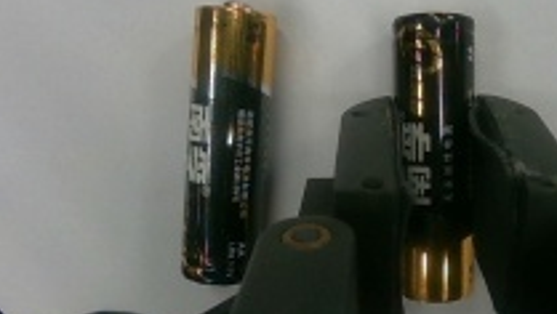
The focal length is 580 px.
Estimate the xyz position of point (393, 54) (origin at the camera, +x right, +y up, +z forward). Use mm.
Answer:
(20, 18, 99)

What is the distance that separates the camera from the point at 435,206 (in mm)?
90

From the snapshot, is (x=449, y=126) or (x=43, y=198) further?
(x=43, y=198)

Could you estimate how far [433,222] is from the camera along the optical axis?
0.090 metres

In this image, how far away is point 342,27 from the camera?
109 millimetres

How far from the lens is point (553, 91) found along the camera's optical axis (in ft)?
0.326

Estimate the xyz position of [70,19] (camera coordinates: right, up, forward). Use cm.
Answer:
(-4.0, 2.7, 12.4)

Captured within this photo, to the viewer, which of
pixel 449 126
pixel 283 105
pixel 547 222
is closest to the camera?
pixel 547 222

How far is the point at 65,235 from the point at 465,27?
0.090 metres

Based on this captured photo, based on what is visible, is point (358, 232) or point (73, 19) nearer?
point (358, 232)

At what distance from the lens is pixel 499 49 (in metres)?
0.101

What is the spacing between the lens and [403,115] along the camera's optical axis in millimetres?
92

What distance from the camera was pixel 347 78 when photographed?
0.110 metres

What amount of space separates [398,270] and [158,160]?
0.205 feet

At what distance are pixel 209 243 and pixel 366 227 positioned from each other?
1.59 inches

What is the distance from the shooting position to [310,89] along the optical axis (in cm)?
11.2

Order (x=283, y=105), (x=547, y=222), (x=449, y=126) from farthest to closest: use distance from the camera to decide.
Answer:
1. (x=283, y=105)
2. (x=449, y=126)
3. (x=547, y=222)

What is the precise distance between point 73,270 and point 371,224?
0.079m

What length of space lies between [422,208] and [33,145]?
0.082 metres

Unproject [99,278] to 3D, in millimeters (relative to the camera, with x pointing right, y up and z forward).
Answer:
(-36, -25, 128)

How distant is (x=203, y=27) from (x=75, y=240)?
0.055 meters

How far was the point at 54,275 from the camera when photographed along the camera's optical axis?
0.131m

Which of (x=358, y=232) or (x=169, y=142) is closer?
(x=358, y=232)
